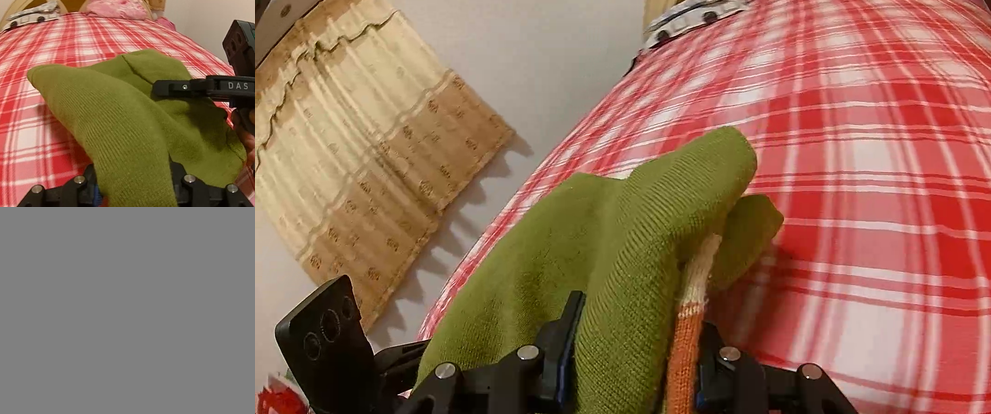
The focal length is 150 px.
distance from the spot at (132, 199) to the white patterned cloth at pixel (33, 15) is roughly 151.7 cm
The estimated depth of the small olive-green knit garment at pixel (119, 117) from the camera is 9.8 cm.
Of the two, the pink pillow at pixel (116, 6) and the spot at (74, 174), the one nearest the camera is the spot at (74, 174).
